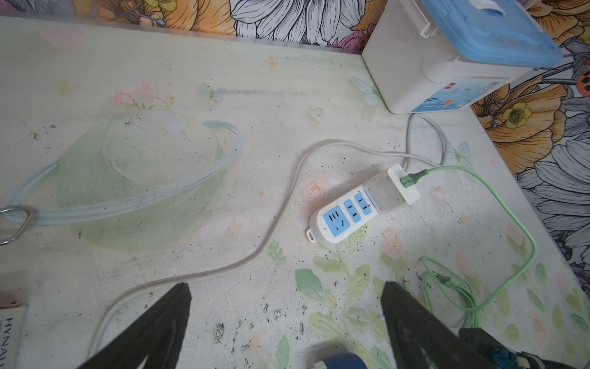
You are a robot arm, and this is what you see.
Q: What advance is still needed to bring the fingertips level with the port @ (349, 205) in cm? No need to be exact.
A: The fingertips would draw even with the port @ (349, 205) after a forward move of 21cm.
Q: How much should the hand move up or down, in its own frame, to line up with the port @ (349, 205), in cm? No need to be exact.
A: The gripper's vertical error to the port @ (349, 205), expressed in its own frame, is 9cm down.
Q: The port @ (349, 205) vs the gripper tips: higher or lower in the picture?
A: In the picture, the port @ (349, 205) appears higher than the gripper tips.
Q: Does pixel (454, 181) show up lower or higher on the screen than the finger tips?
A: Pixel (454, 181) is higher in the camera image.
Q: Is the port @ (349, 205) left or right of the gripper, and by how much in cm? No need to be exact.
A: The arm's lateral step to align the jaws with the port @ (349, 205) is 9cm to the right.
